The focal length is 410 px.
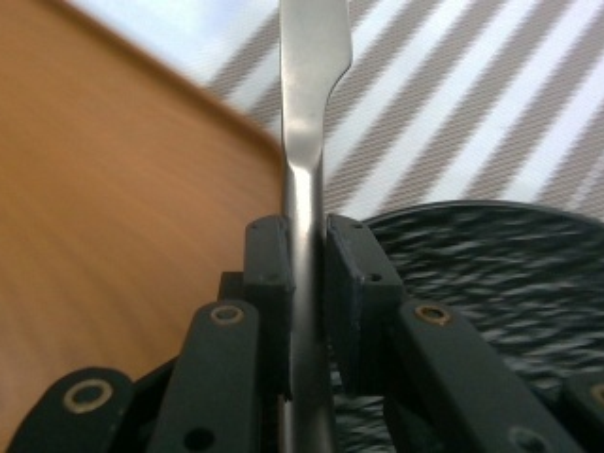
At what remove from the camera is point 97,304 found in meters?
0.150

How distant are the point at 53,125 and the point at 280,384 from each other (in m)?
0.157

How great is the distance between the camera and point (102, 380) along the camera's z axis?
0.182 feet

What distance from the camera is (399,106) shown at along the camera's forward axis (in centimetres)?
17.5

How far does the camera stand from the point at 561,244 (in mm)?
140

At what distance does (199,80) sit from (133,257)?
8.2 centimetres

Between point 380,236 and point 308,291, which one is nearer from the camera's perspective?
point 308,291

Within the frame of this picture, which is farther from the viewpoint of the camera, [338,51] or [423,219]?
[423,219]

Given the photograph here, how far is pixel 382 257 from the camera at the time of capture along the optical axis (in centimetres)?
8.2

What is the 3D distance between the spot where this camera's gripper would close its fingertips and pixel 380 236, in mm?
38

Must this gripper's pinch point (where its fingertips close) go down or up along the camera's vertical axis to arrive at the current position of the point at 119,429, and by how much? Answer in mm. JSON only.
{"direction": "down", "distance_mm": 19}

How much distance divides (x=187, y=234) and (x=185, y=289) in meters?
0.021

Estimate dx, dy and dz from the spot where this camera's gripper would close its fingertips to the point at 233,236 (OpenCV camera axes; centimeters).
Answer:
(-2.5, -0.2, 4.5)

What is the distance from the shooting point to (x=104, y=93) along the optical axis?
0.171m

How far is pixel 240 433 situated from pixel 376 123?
0.148 m

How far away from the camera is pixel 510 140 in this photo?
0.171 m

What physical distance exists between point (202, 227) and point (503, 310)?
0.110 meters

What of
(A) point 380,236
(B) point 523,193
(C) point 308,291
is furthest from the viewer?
(B) point 523,193

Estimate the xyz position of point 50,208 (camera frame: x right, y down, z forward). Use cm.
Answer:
(-10.3, -0.7, 15.9)

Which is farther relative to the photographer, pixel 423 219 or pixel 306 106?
pixel 423 219

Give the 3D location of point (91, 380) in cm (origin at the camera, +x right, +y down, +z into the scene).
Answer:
(-3.0, 2.2, 5.5)

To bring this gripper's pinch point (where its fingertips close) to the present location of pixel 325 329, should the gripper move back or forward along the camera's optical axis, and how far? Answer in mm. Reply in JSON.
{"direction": "back", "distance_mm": 20}

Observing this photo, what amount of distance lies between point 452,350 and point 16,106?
0.196 m

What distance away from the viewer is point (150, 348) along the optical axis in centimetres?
14.7

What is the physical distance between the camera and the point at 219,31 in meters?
0.183

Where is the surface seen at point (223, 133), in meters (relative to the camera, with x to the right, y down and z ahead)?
(-0.032, -0.038, 0.167)

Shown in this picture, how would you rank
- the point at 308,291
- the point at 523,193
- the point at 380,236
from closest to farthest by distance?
the point at 308,291 < the point at 380,236 < the point at 523,193
